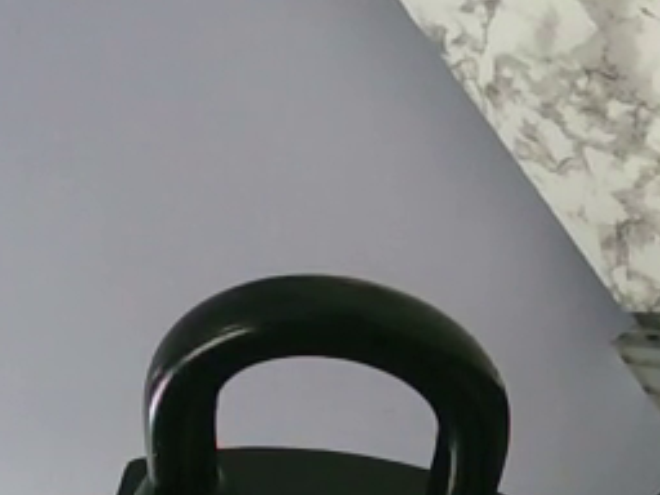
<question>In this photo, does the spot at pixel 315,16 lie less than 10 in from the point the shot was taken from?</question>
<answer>Nope.</answer>
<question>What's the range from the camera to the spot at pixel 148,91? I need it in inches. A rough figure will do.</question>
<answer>Roughly 29 in.</answer>
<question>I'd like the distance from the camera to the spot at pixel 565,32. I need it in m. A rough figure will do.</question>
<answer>Roughly 0.52 m.</answer>
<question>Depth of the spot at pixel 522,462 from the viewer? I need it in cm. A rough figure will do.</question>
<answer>Roughly 75 cm.</answer>
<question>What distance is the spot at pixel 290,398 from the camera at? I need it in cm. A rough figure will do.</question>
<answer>Roughly 73 cm.</answer>
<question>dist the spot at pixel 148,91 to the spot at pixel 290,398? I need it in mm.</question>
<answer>Roughly 236 mm.</answer>
